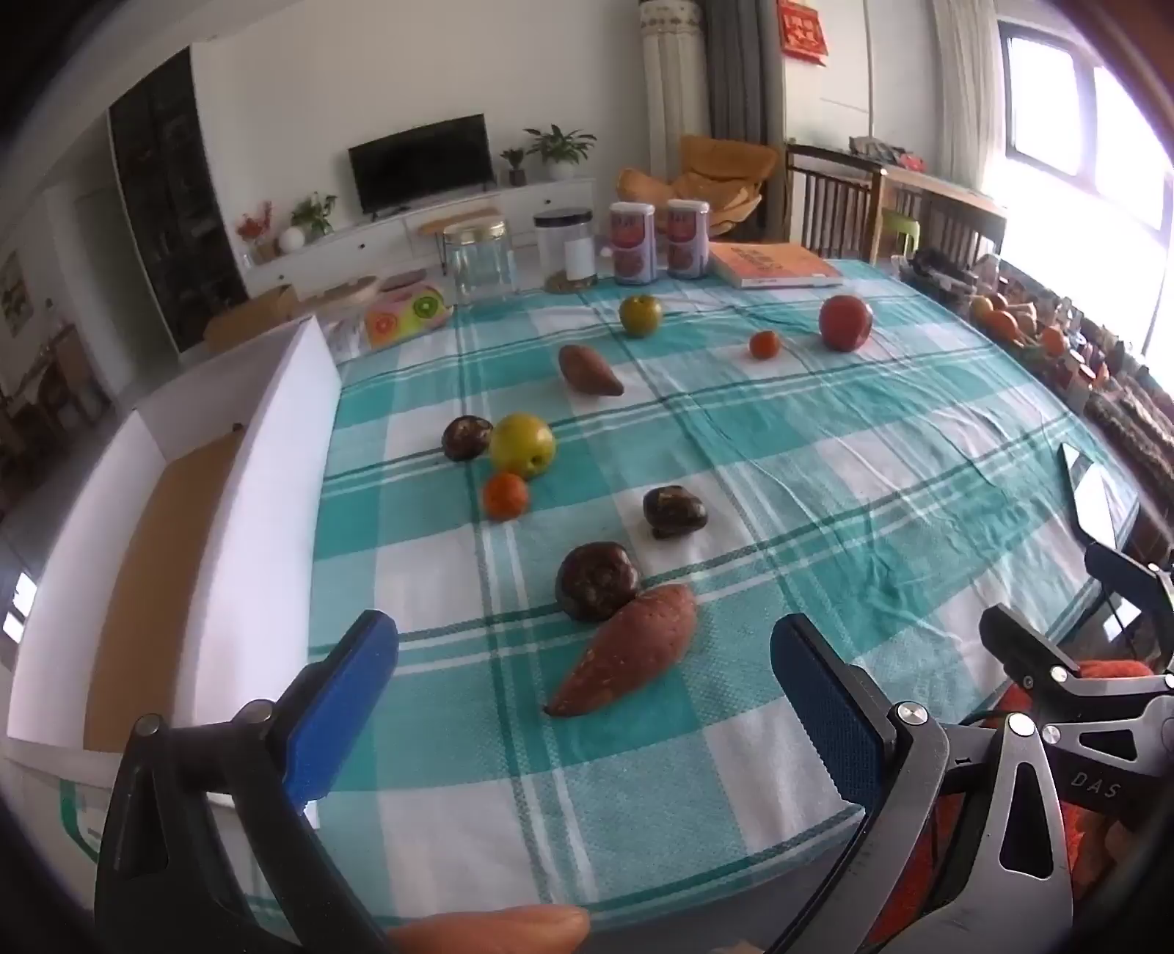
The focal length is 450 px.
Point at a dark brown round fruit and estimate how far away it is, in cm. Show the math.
Pixel: (596, 580)
Edges: (560, 607), (628, 555)
Span in the image = √((628 - 560)² + (607 - 555)²) = 86 px
True span ≈ 4.8 cm
Depth = focal length · true span / span in the image = 450 · 4.8 / 86 = 25.1 cm
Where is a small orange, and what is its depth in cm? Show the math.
Pixel: (505, 496)
Edges: (505, 470), (505, 521)
Span in the image = 521 - 470 = 51 px
True span ≈ 3.4 cm
Depth = focal length · true span / span in the image = 450 · 3.4 / 51 = 30.0 cm
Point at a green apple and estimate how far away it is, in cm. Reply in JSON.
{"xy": [640, 316], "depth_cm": 46.7}
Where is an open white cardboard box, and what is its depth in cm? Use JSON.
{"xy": [243, 470], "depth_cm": 22.4}
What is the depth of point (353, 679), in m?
0.085
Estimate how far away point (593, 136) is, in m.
2.254
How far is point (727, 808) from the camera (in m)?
0.169
